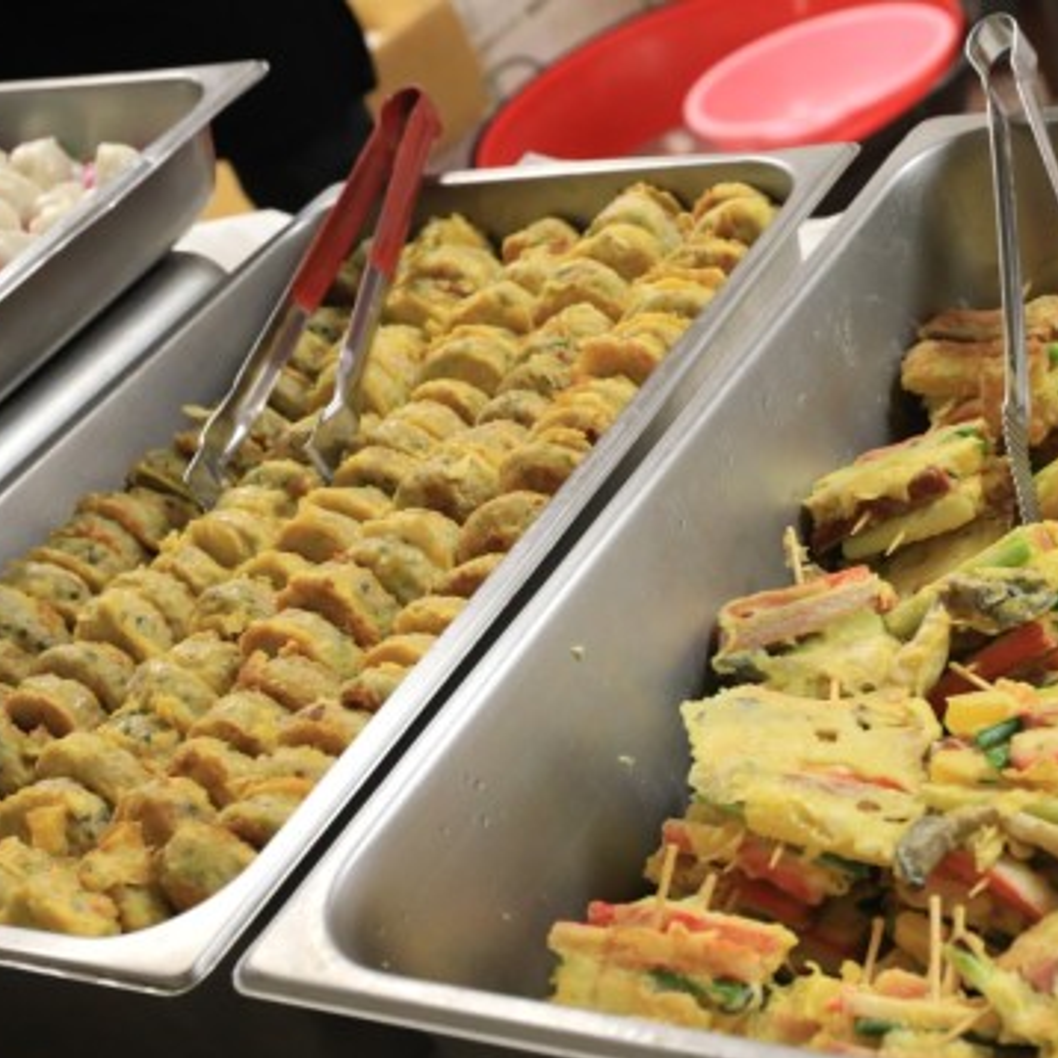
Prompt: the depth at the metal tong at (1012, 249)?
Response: about 106.9 centimetres

